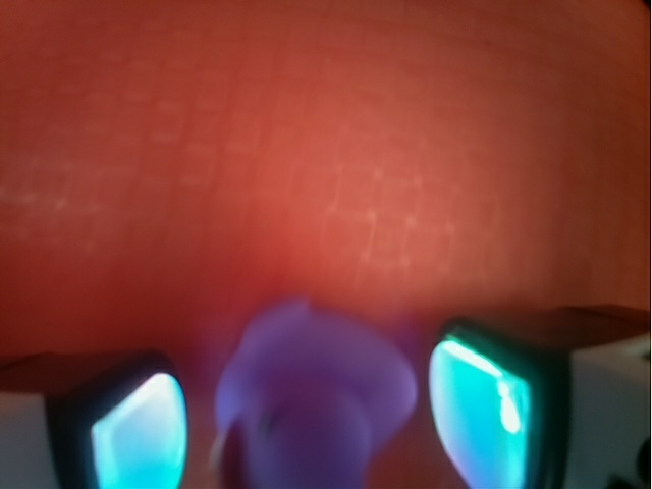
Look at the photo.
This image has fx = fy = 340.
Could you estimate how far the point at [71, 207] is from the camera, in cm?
The camera sees the point at [71, 207] at a depth of 8.3 centimetres.
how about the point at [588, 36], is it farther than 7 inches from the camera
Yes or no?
No.
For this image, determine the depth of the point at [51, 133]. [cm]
In this image, the depth of the point at [51, 133] is roughly 8.2 centimetres.
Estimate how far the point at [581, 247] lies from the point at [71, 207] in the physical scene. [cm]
Measured in 3D, the distance from the point at [71, 207] to the point at [581, 247] is 13.6 centimetres.
